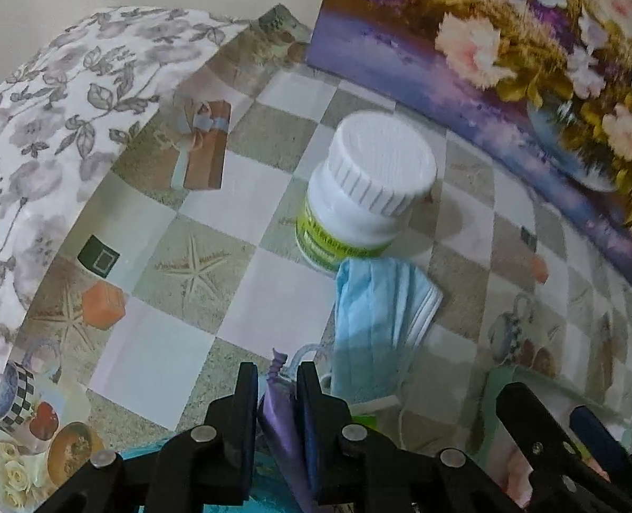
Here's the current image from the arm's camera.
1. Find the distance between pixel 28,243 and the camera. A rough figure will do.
Approximately 7 inches
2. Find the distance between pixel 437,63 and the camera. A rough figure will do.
Approximately 10 inches
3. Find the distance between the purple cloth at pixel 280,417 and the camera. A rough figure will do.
Approximately 4 inches
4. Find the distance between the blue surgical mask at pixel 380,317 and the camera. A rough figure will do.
Approximately 7 inches
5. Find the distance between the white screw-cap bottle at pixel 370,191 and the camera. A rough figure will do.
Approximately 5 inches
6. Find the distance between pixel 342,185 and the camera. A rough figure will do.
Approximately 6 inches
